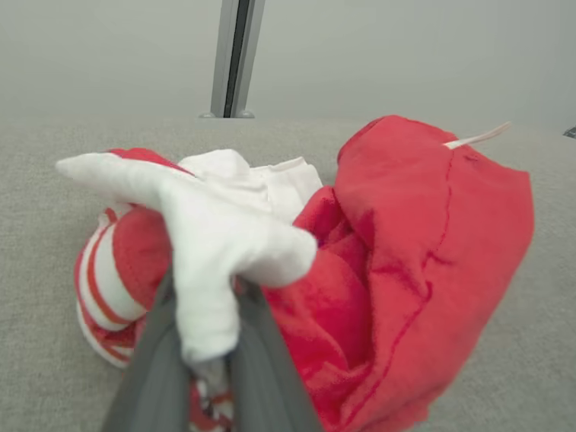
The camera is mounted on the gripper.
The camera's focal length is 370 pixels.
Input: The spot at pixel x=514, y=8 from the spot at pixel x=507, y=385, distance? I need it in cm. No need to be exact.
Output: 92 cm
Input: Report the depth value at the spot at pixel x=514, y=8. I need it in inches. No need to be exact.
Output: 34 in
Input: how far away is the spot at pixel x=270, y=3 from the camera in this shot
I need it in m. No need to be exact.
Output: 0.67 m
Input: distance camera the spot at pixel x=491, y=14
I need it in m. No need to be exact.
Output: 0.85 m
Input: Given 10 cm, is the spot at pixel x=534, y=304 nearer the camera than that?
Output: no
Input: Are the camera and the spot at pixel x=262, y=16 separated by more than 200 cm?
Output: no
